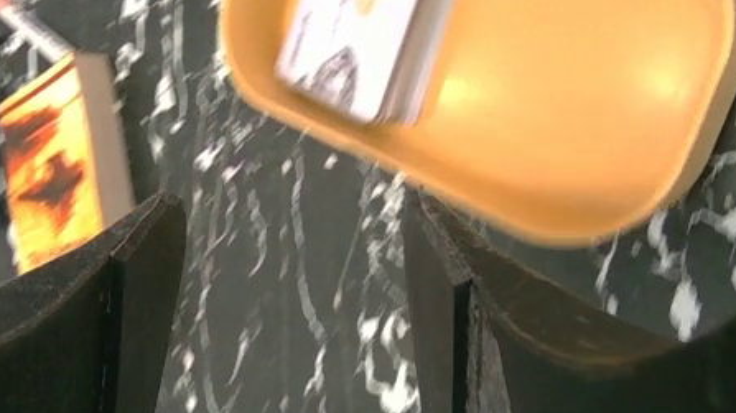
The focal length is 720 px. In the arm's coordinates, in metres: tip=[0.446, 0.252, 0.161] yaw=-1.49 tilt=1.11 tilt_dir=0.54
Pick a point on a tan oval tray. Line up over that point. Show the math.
Tan oval tray: at (560, 137)
Spot straight below the gripper: (546, 191)
Gap right in the picture ≈ 0.005 m
Gap up in the picture ≈ 0.019 m
Picture right, in the arm's axes = (cos(yaw), sin(yaw)) = (cos(-1.49), sin(-1.49)) = (0.081, -0.997)
Picture up, in the arm's axes = (-sin(yaw), cos(yaw)) = (0.997, 0.081)
Move = gap right * picture right + gap up * picture up = 0.005 * (0.081, -0.997) + 0.019 * (0.997, 0.081) = (0.019, -0.003) m
Goal = tip + move = (0.446, 0.252) + (0.019, -0.003) = (0.465, 0.249) m
Distance to move = sqrt(0.019^2 + (-0.003)^2) = 0.019 m
Lined up before the move (within 0.02 m)? 0.019 < 0.02, so yes
